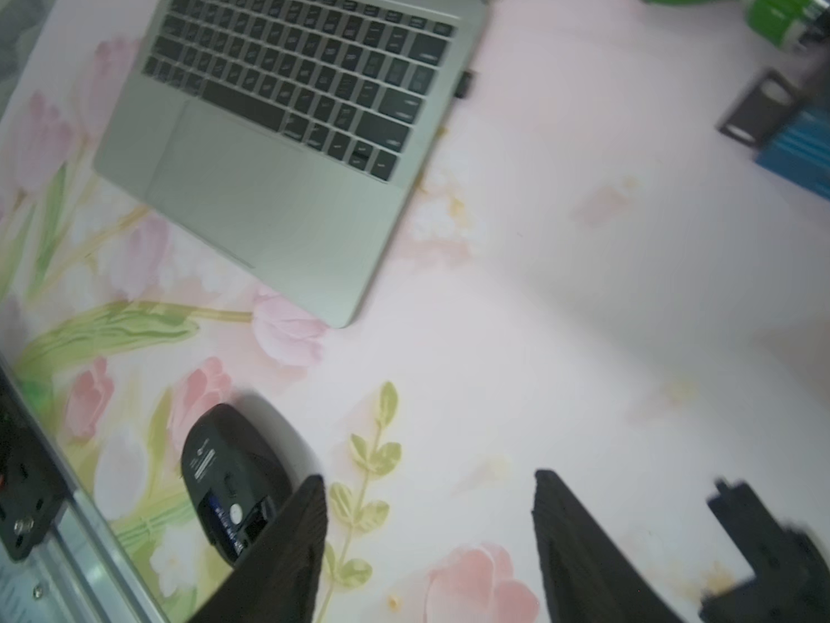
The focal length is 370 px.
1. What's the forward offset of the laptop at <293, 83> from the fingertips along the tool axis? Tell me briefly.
The approach-axis offset between the TCP and the laptop at <293, 83> is 244 mm.
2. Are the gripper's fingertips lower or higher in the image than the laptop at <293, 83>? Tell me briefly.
The gripper's fingertips are lower in the image.
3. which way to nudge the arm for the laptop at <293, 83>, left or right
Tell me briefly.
Aligning the TCP with the laptop at <293, 83> requires a shift to the left.
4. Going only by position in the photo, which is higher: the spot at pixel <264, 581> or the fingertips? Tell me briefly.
The fingertips are higher in the photo.
